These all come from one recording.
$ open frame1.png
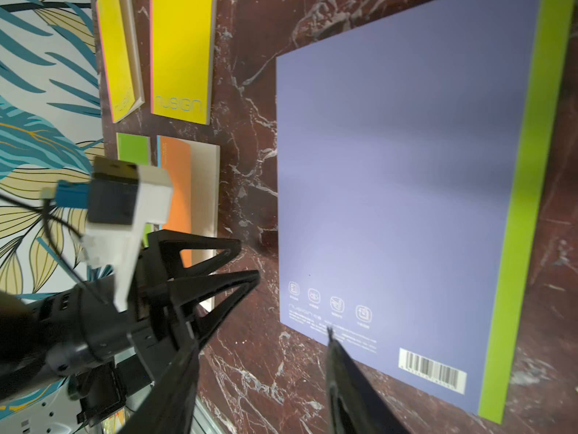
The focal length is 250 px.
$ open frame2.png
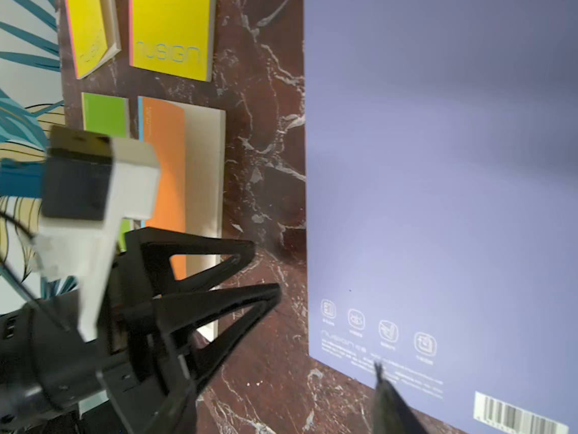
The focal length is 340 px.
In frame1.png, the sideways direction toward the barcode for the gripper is right.
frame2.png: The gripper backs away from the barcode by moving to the left.
